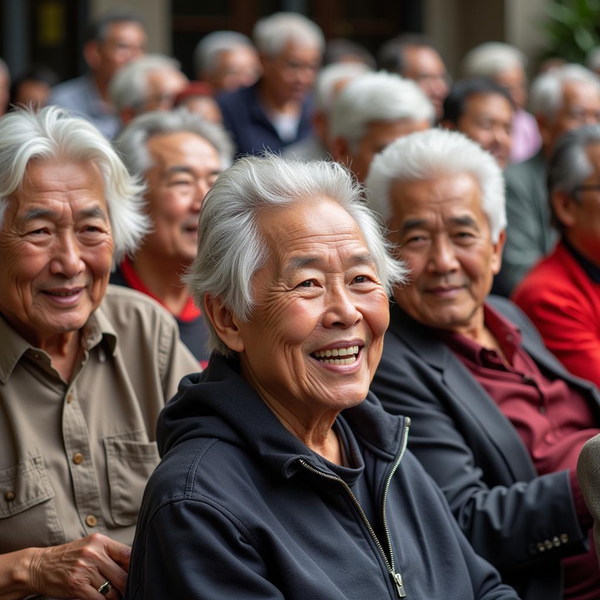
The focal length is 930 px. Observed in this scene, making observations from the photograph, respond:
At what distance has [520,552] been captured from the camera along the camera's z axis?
2.27 m

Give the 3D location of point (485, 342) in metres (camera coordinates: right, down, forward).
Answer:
(0.55, 0.13, 2.78)

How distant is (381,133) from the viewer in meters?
3.85

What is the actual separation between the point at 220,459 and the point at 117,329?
2.68 feet

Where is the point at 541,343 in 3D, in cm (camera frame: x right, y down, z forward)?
(76, 14, 292)

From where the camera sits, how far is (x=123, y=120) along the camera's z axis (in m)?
5.38

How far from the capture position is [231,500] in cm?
169

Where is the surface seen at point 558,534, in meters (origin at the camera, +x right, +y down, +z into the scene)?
(0.62, 0.57, 2.25)

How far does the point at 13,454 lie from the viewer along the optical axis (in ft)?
7.07

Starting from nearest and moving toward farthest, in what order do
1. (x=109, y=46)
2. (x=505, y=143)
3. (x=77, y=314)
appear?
1. (x=77, y=314)
2. (x=505, y=143)
3. (x=109, y=46)

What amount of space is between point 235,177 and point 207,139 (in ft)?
5.16

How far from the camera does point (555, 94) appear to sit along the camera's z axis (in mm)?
5445

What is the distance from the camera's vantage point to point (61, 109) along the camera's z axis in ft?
7.98

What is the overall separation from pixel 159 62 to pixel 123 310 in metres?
3.49

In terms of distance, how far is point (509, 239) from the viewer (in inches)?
188

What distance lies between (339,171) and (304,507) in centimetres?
72

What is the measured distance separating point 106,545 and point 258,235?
0.74 metres

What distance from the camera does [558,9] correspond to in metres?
9.11

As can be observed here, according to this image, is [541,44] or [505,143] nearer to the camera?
[505,143]

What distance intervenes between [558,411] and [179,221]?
146cm

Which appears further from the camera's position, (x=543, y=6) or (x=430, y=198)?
(x=543, y=6)

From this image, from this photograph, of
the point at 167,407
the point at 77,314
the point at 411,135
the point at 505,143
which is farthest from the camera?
the point at 505,143

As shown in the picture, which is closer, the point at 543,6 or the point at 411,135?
the point at 411,135
